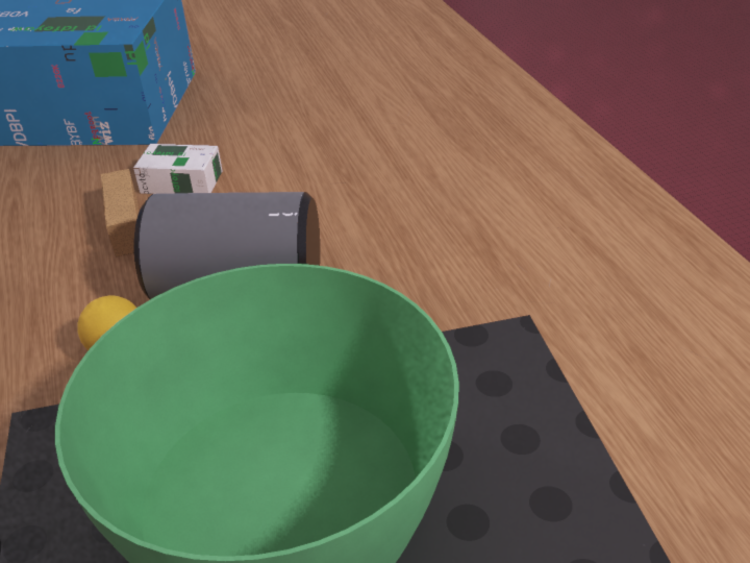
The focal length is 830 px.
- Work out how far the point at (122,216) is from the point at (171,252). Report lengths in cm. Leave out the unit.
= 10.7
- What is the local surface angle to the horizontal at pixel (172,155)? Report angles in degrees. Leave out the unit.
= 0
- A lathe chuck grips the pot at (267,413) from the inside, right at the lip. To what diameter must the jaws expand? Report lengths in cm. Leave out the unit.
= 18.1
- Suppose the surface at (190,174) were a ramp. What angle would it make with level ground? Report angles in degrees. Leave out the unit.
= 88
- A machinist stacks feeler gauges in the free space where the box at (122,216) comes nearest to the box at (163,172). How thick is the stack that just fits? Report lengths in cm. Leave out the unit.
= 0.8
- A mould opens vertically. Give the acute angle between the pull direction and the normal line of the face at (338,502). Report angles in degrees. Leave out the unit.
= 0
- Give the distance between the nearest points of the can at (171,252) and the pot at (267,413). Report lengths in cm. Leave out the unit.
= 4.9
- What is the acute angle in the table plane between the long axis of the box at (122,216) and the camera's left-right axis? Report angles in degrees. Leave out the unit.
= 73
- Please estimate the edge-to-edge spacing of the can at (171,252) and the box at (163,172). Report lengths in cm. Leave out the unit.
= 8.5
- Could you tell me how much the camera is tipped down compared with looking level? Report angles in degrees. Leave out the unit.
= 39
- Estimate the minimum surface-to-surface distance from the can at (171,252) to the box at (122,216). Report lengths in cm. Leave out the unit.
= 2.9
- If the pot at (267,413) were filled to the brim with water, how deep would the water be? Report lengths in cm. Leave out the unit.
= 8.1
